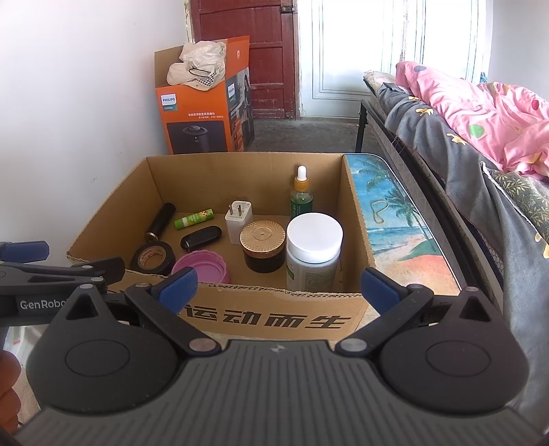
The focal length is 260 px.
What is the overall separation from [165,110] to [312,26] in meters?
1.259

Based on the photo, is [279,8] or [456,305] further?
[279,8]

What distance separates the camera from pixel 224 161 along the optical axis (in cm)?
36.7

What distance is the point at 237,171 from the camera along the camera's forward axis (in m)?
0.377

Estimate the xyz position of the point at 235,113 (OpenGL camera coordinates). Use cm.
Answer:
(-23.8, 54.8, -136.3)

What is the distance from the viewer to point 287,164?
0.362 metres

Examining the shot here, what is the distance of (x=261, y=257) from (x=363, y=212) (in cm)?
20.7

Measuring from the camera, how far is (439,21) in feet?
4.414

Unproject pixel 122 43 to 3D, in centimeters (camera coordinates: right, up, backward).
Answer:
(-80.4, 86.6, -92.9)

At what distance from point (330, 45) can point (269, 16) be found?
0.526 metres

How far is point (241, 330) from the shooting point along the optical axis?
242mm

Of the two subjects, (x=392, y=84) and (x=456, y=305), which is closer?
(x=456, y=305)

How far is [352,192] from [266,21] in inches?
76.54

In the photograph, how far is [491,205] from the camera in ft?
1.061

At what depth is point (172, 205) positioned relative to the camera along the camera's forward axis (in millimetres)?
422

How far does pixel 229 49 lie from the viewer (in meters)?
1.105

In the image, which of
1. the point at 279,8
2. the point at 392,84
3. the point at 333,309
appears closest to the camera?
the point at 333,309

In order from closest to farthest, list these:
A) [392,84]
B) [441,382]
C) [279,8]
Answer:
[441,382]
[392,84]
[279,8]

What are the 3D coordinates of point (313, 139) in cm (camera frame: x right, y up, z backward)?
(25.4, 51.3, -177.4)

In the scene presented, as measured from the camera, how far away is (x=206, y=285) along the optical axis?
189 mm

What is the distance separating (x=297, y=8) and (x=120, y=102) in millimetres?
1431

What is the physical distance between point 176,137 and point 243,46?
67.8 centimetres

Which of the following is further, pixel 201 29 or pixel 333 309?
pixel 201 29
